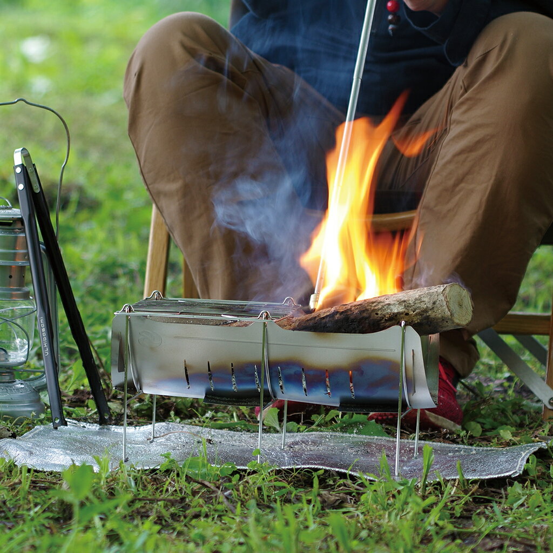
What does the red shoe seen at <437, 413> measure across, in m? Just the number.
0.11
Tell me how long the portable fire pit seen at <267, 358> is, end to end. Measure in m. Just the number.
0.38
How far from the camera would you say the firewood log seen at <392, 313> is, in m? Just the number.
1.21
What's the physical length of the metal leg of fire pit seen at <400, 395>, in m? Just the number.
0.17
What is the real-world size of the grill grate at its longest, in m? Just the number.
0.22
